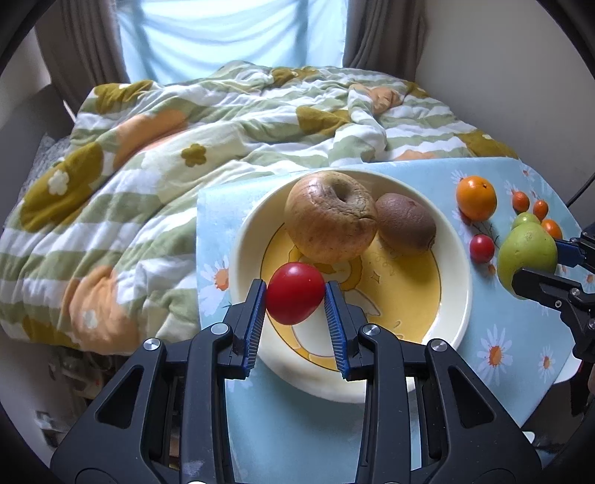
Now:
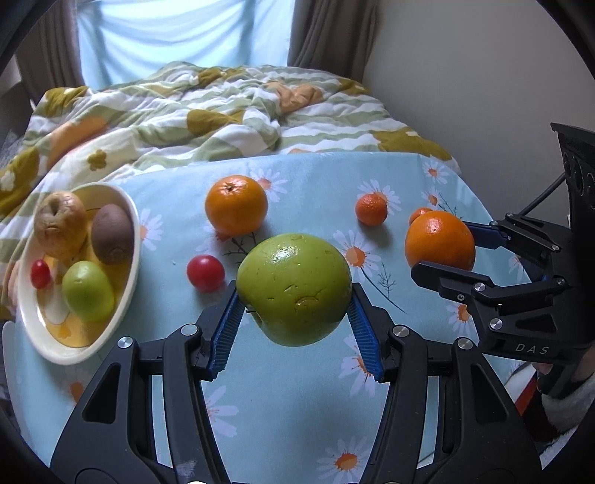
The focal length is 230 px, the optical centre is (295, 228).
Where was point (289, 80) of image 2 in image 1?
[361, 82]
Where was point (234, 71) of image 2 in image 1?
[304, 72]
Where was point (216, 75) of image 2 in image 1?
[290, 75]
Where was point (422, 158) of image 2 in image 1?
[515, 160]
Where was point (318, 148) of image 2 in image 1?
[425, 150]
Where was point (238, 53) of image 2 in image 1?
[294, 53]
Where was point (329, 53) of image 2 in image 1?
[382, 56]
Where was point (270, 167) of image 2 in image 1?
[459, 169]
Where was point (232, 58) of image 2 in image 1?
[288, 59]
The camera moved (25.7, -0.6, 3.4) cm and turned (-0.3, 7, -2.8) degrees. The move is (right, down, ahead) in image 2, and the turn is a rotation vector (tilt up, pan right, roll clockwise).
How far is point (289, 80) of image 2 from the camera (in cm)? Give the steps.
Match in image 1: (361, 82)
Lens distortion: too large to triangulate
Depth ≈ 88.4 cm
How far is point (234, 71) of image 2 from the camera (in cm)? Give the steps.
Match in image 1: (304, 72)
Lens distortion: too large to triangulate
Depth ≈ 85.5 cm
